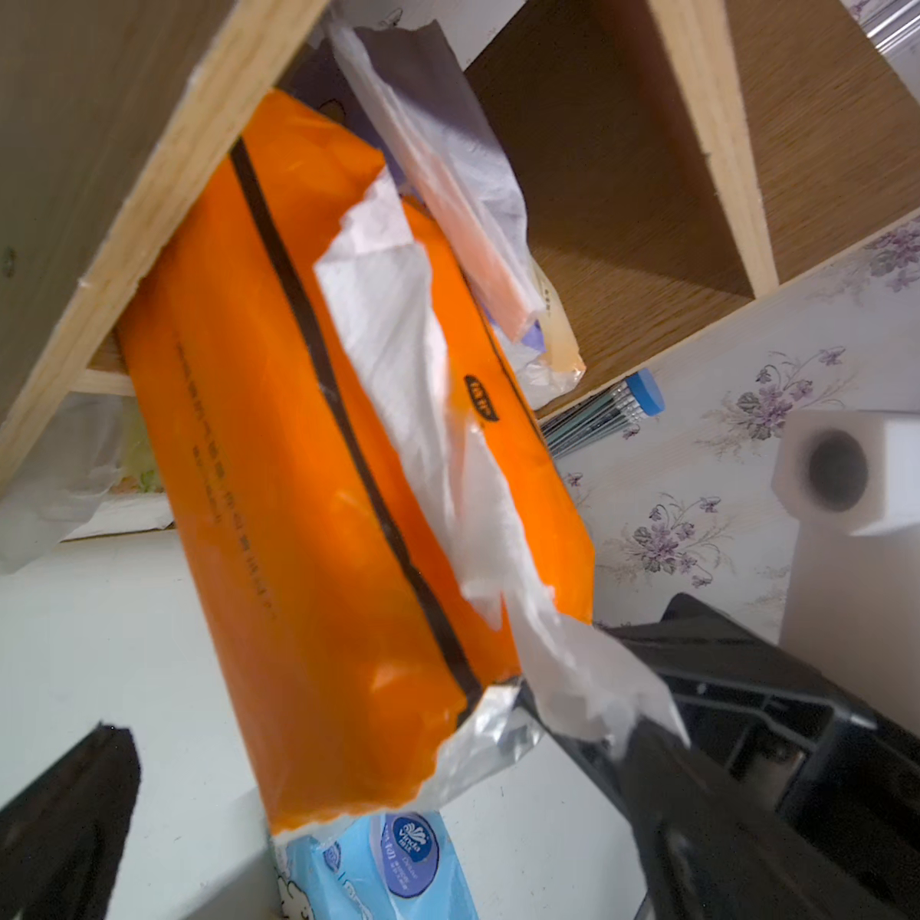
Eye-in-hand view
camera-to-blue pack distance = 29 cm
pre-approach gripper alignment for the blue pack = 0 cm to the right; 25 cm down
